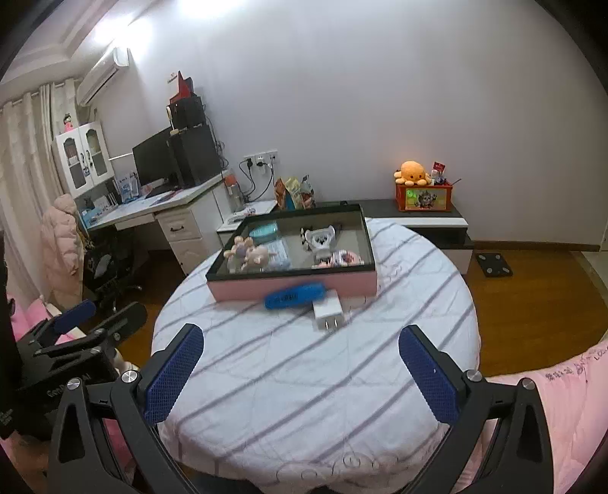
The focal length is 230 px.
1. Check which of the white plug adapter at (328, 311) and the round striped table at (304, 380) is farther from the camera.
white plug adapter
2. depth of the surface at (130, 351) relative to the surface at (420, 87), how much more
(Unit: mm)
270
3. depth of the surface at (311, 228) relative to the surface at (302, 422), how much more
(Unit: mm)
340
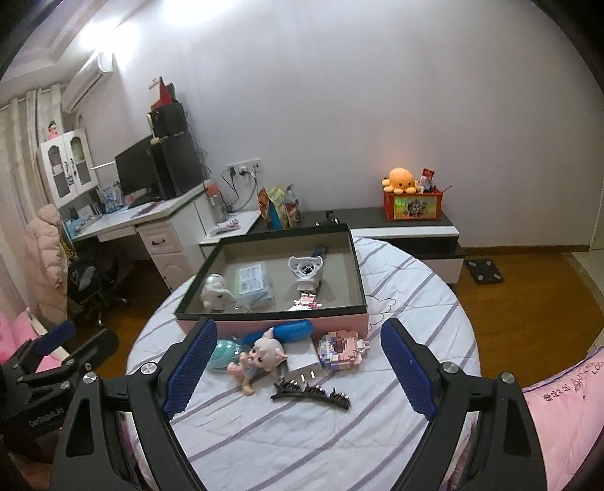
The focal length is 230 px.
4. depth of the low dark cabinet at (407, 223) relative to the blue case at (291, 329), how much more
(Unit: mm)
876
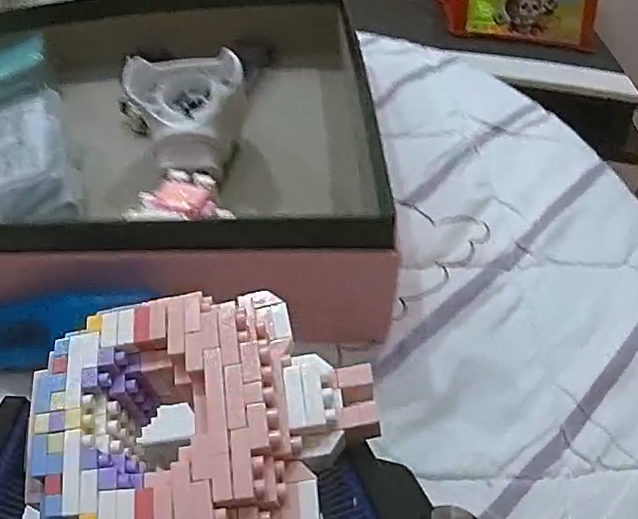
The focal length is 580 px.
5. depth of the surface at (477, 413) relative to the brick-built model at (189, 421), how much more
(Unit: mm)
104
